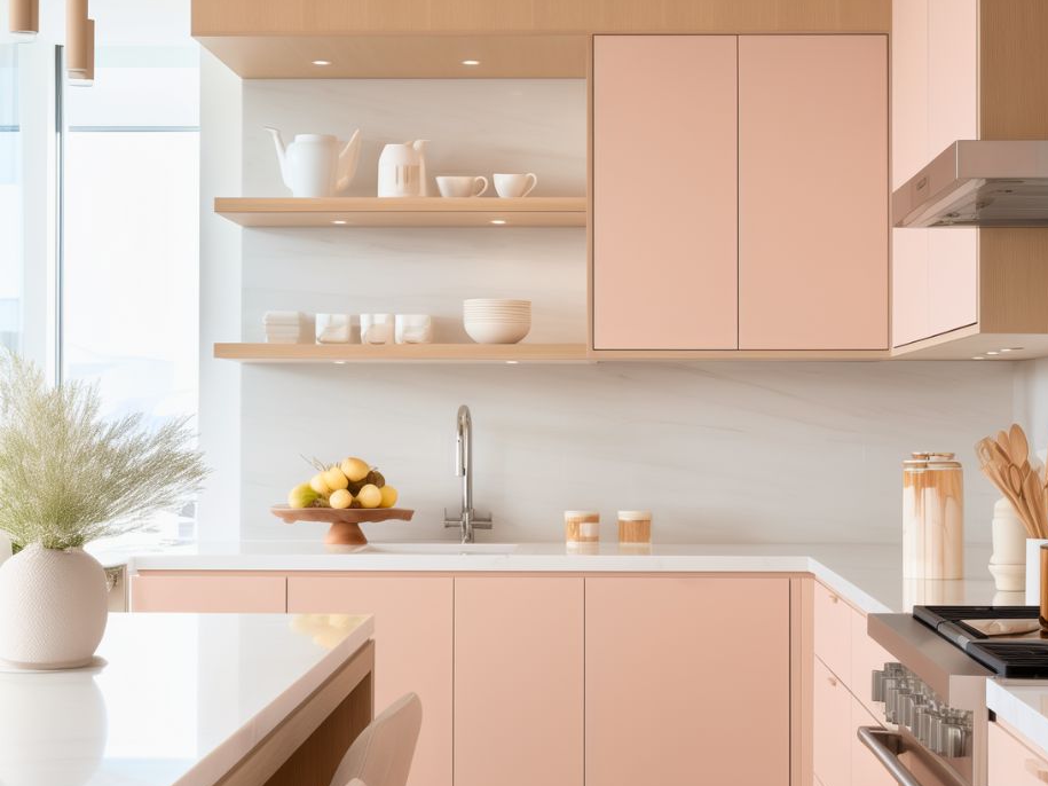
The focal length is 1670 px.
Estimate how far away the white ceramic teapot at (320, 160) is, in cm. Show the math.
Opposite edges: (270, 138), (361, 138)
Physical span ≈ 25.0 cm
Span in pixels = 361 - 270 = 91 px
Depth = focal length · physical span / span in pixels = 1670 · 25.0 / 91 = 458.8 cm
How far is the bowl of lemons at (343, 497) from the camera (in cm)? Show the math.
Opposite edges: (287, 523), (363, 458)
Physical span ≈ 27.3 cm
Span in pixels = √((363 - 287)² + (523 - 458)²) = 100 px
Depth = focal length · physical span / span in pixels = 1670 · 27.3 / 100 = 455.9 cm
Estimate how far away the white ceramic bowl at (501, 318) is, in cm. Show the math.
Opposite edges: (462, 321), (531, 321)
Physical span ≈ 19.4 cm
Span in pixels = 531 - 462 = 69 px
Depth = focal length · physical span / span in pixels = 1670 · 19.4 / 69 = 469.5 cm
